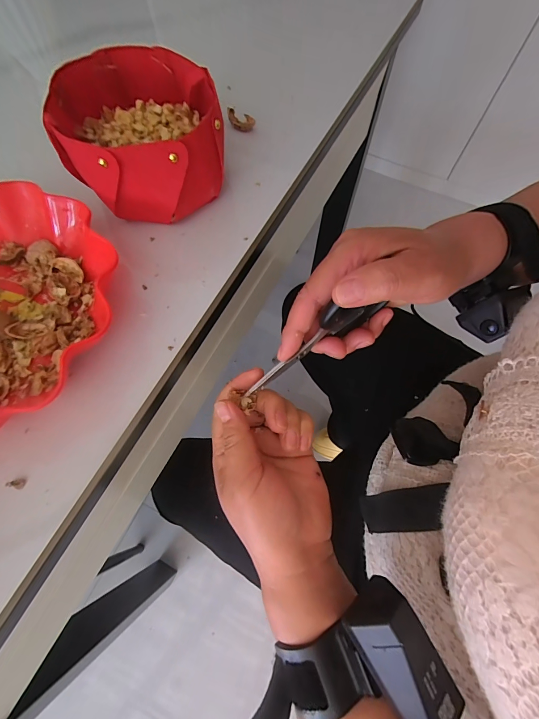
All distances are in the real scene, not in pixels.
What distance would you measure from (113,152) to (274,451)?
219mm

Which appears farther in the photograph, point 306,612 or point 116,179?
point 116,179

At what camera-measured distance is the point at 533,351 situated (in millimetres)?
177

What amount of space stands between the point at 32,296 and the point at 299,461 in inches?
8.80

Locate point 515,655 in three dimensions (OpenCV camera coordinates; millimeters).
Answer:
(91, 110, 121)

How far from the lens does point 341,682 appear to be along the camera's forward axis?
17.7 centimetres

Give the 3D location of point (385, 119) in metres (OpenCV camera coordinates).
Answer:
(0.464, -0.964, 1.310)

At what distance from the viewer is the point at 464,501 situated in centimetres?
15.9

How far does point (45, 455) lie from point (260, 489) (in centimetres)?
13.3

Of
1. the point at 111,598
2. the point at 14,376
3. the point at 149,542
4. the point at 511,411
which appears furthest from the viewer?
the point at 149,542

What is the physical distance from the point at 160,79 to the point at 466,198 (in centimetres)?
139.8

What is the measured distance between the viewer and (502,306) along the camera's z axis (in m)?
0.228

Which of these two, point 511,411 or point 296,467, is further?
point 296,467

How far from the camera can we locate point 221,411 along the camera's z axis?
20.8 cm

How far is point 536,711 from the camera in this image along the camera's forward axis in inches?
4.47

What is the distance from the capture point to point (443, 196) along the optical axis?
136.8cm

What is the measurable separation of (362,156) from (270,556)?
672mm

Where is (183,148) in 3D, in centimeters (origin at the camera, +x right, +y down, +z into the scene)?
(-5.5, -13.4, 20.7)

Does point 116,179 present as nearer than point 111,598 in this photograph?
Yes

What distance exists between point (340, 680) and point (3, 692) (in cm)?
31.9

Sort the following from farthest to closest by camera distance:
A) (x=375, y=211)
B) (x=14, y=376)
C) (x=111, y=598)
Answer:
1. (x=375, y=211)
2. (x=111, y=598)
3. (x=14, y=376)

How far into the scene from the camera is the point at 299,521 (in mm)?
193

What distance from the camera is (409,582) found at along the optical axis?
248 millimetres
